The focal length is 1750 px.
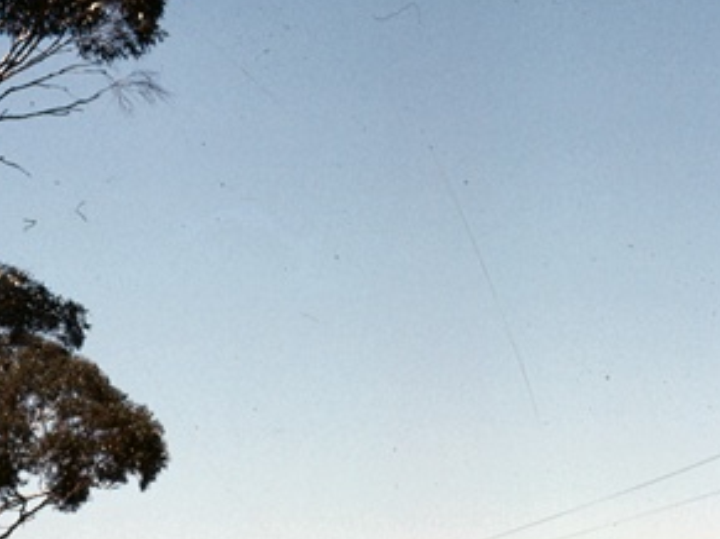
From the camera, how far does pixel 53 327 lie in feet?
113

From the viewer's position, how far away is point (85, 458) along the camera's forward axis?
1635 inches

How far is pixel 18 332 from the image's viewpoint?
3411 centimetres

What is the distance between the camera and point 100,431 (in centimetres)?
4170
